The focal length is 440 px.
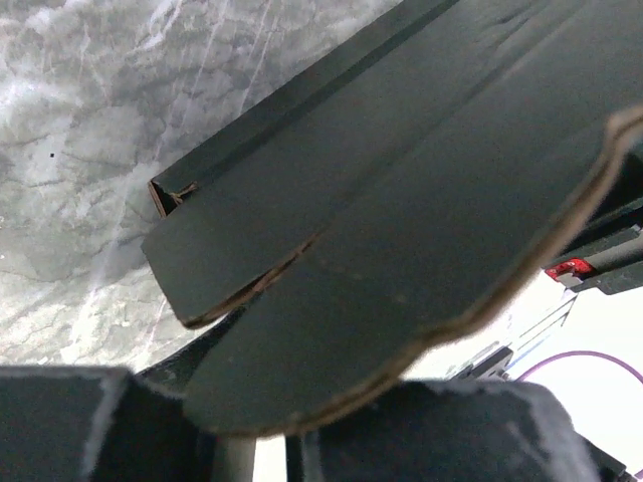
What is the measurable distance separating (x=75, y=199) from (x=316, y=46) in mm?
99

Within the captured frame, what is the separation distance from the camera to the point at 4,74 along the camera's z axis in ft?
0.330

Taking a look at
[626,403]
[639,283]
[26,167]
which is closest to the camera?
[26,167]

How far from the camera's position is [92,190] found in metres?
0.128

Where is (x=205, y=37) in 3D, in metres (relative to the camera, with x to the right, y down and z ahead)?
(-0.036, -0.062, 0.130)

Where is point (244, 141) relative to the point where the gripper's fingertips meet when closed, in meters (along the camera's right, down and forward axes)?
(-0.006, -0.049, -0.018)

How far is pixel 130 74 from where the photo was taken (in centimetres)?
12.0

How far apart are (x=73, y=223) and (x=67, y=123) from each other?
3.1 cm

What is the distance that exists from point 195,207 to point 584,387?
73.4cm

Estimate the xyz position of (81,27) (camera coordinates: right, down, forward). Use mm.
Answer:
(-62, -55, 107)

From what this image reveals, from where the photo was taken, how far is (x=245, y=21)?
0.446 feet

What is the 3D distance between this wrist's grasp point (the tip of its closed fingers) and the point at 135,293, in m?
0.052

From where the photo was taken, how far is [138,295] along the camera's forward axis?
0.155 m

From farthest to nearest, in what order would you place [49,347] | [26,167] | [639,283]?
1. [639,283]
2. [49,347]
3. [26,167]

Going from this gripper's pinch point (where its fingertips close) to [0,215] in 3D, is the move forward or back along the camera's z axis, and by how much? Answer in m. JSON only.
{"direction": "back", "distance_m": 0.035}

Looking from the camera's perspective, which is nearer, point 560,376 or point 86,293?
point 86,293

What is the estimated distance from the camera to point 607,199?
0.164m

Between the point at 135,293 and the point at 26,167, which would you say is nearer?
the point at 26,167

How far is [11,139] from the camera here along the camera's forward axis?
0.352ft

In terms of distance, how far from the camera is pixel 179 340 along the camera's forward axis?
0.587 feet

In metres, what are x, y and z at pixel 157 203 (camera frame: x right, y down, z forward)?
(-0.053, -0.012, 0.137)

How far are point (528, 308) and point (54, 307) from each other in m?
0.504

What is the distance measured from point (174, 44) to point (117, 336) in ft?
0.345

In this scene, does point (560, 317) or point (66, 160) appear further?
point (560, 317)

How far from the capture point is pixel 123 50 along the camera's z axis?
116 mm

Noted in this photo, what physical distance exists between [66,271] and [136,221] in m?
0.027

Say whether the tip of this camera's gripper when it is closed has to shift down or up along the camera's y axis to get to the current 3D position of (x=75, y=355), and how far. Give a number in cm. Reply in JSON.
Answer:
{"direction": "down", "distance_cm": 2.3}
